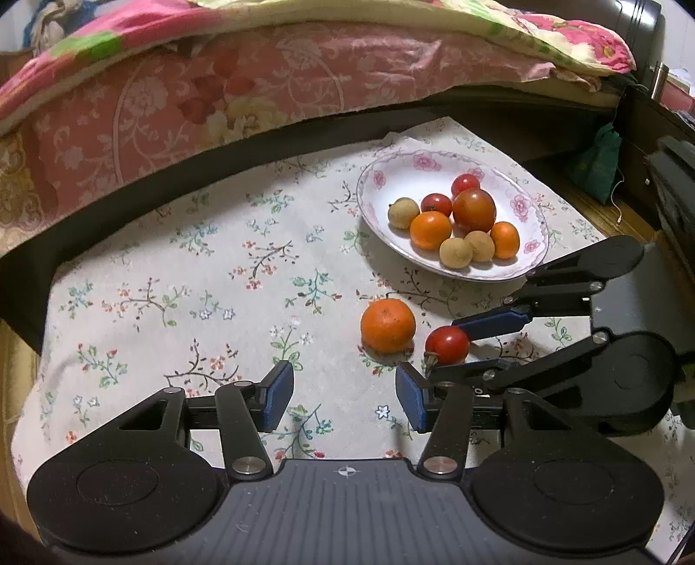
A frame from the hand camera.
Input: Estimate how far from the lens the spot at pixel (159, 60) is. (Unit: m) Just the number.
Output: 0.20
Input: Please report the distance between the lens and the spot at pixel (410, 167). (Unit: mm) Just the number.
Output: 319
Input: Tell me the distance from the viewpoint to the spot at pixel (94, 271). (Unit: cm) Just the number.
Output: 24
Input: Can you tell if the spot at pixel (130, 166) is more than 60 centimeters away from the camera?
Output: No
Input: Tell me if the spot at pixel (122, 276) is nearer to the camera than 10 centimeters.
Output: No
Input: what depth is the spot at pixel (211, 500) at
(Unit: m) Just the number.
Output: 0.05
